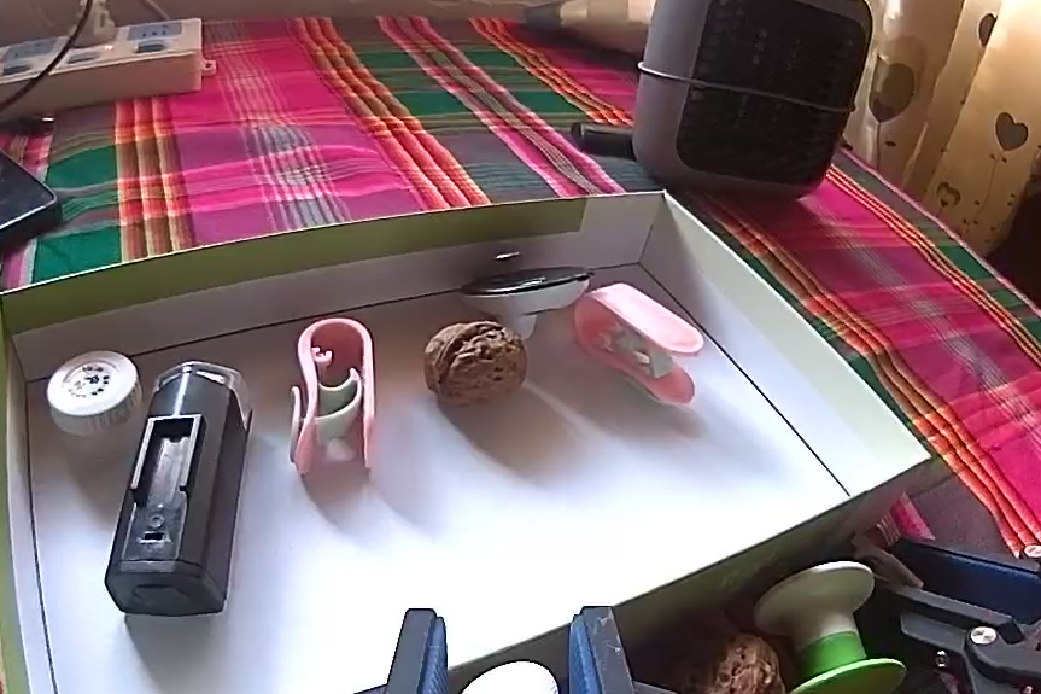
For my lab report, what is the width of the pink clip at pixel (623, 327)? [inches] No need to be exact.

1 in

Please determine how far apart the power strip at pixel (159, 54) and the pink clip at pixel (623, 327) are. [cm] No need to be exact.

31 cm

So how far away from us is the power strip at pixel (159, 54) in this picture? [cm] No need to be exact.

34 cm

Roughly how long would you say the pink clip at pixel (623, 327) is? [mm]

39 mm

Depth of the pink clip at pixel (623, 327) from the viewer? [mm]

236 mm

